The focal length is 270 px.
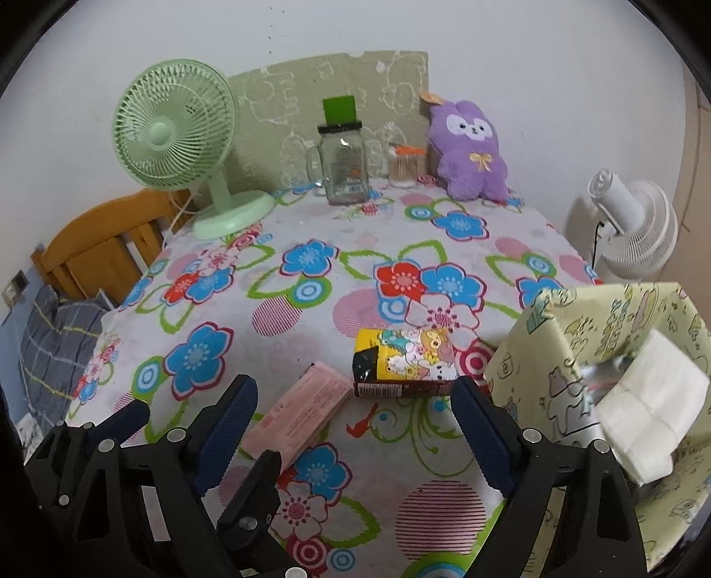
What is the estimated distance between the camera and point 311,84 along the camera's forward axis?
398 millimetres

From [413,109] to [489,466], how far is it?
1.902 feet

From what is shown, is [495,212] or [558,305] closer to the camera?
[558,305]

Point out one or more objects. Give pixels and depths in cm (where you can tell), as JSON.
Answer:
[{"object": "pink tissue pack", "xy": [299, 411], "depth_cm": 18.2}, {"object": "yellow cartoon-print pack", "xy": [407, 367], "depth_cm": 18.2}, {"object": "white fan", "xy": [631, 222]}, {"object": "pale yellow fabric bin", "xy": [537, 363], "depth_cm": 11.0}, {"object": "purple plush toy", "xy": [471, 149], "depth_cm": 37.9}]

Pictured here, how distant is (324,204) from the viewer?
1.501 ft

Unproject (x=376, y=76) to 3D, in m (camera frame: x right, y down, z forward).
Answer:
(0.045, -0.438, 0.388)

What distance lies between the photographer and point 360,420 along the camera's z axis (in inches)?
7.20

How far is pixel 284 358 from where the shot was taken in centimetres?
22.9

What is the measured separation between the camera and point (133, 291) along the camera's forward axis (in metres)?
0.35

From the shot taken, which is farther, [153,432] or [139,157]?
[139,157]

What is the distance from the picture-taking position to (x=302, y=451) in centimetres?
16.7

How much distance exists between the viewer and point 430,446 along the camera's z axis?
16.3 centimetres

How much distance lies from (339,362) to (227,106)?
355 mm

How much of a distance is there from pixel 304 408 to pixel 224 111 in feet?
1.22

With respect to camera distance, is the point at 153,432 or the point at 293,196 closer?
the point at 153,432

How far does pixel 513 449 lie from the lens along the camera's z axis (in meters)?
0.06

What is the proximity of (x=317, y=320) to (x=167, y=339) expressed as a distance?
18.2 centimetres

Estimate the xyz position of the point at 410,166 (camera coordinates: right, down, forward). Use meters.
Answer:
(0.104, -0.252, 0.449)
